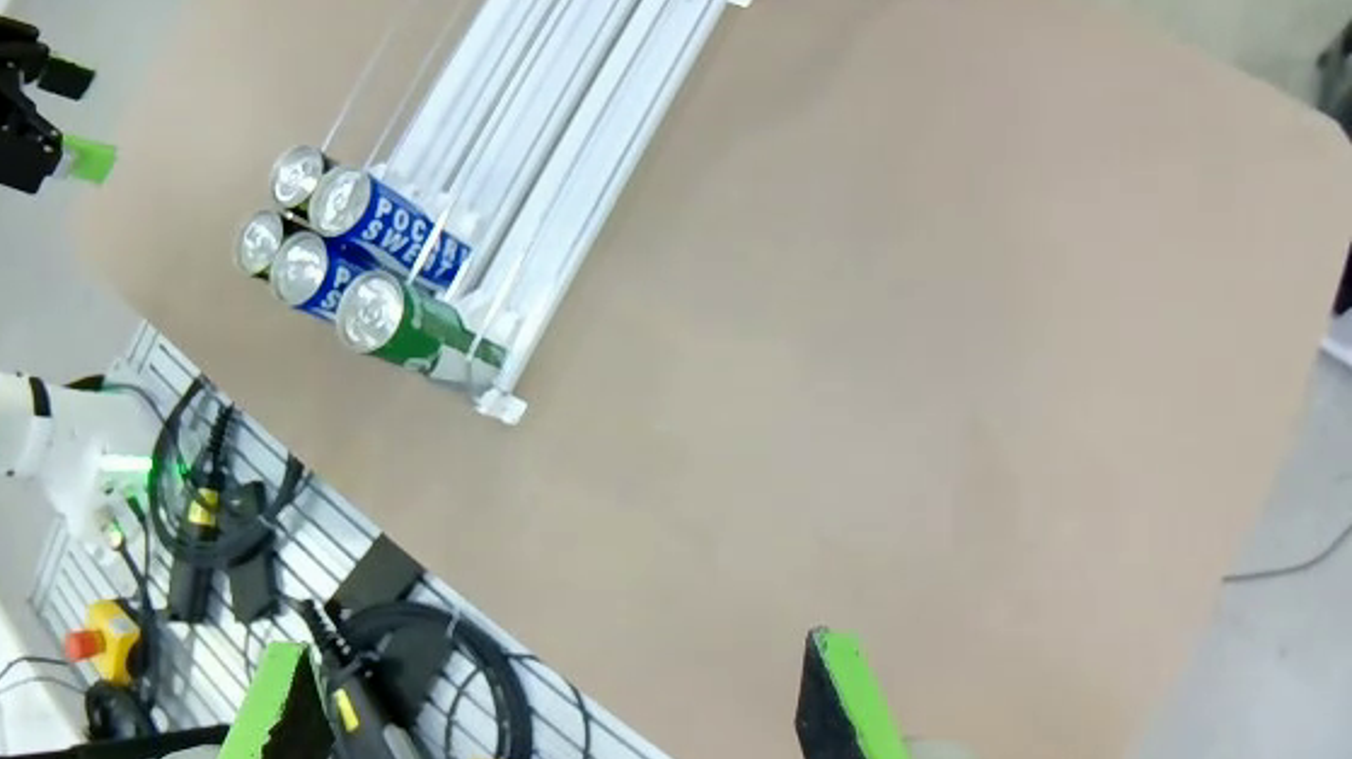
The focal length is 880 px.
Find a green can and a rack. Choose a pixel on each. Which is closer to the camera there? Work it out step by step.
Green can: pixel (397, 322), depth ≈ 52.2 cm
Rack: pixel (516, 134), depth ≈ 68.0 cm
Comparison: 52.2 < 68.0
Closer: green can
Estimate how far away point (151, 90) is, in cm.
94.7
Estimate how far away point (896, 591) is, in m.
0.501
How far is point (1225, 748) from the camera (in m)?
1.027
